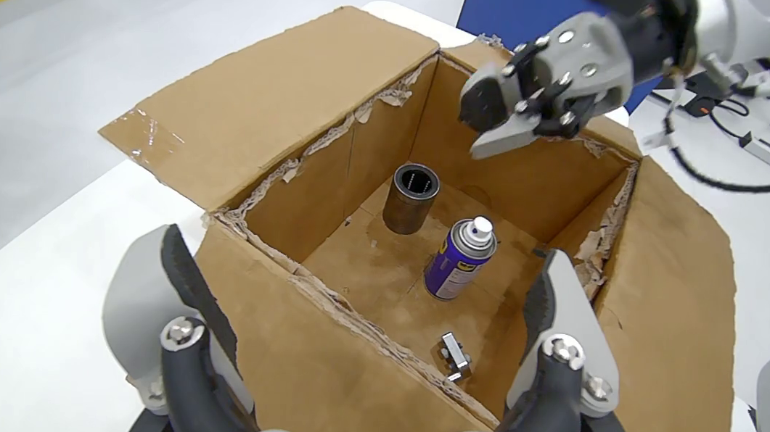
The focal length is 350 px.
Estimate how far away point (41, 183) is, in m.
1.15
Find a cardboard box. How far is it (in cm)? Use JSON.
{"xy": [289, 138], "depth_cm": 25.2}
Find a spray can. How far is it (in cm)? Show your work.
Position in the image: (469, 244)
Edge pixels: (442, 245), (478, 269)
Span in the image = √((478 - 442)² + (269 - 245)²) = 43 px
True span ≈ 3.9 cm
Depth = focal length × true span / span in the image = 350 × 3.9 / 43 = 31.7 cm
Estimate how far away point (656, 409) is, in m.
0.19
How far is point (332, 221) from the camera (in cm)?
38.0
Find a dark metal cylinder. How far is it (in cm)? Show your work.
Position in the image: (415, 185)
Edge pixels: (394, 231), (424, 166)
Span in the image = √((424 - 394)² + (231 - 166)²) = 72 px
True span ≈ 8.2 cm
Depth = focal length × true span / span in the image = 350 × 8.2 / 72 = 39.9 cm
